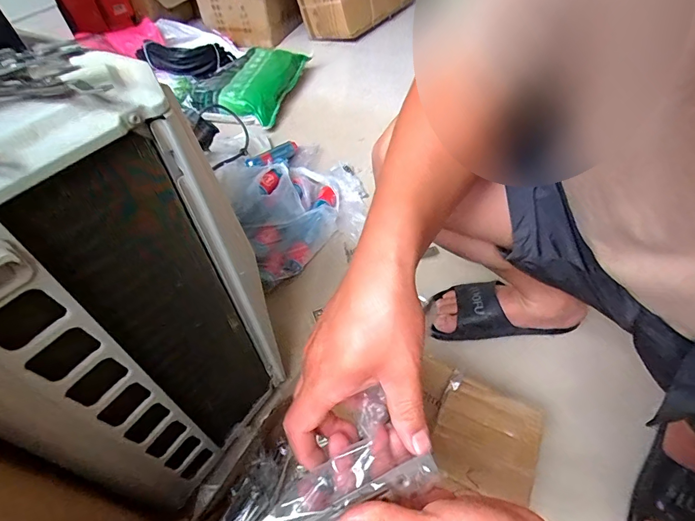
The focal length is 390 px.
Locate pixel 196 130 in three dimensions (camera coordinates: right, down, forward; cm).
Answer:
(-34.3, -29.6, 89.8)

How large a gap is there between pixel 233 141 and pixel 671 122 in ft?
3.787

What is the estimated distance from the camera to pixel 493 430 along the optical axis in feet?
1.699

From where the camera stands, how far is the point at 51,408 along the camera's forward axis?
35.0cm

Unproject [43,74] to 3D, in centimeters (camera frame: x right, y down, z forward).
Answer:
(-26.1, -15.9, 33.7)

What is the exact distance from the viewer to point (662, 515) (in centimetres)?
51.3

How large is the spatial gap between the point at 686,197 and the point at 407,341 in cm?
19.4

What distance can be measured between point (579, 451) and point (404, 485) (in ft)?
1.657

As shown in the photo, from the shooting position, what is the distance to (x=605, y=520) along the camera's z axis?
586 millimetres

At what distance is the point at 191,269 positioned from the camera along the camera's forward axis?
43.8 cm

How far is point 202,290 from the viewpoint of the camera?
459mm

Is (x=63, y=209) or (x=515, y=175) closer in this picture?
(x=63, y=209)

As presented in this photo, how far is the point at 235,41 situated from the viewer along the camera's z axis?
1806mm

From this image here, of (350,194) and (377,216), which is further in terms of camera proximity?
(350,194)

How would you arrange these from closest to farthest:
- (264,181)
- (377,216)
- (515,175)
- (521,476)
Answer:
(377,216) → (515,175) → (521,476) → (264,181)

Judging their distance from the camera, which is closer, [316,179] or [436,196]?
[436,196]

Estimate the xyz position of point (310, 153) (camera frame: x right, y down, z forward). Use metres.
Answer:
(-0.109, -0.319, 1.172)

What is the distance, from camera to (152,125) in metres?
0.329

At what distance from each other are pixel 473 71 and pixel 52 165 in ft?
1.118

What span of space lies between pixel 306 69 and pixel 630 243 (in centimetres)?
153.4

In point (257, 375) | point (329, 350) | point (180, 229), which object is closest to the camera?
point (329, 350)

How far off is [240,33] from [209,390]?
1.743 meters

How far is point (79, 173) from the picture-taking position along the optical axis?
297 mm
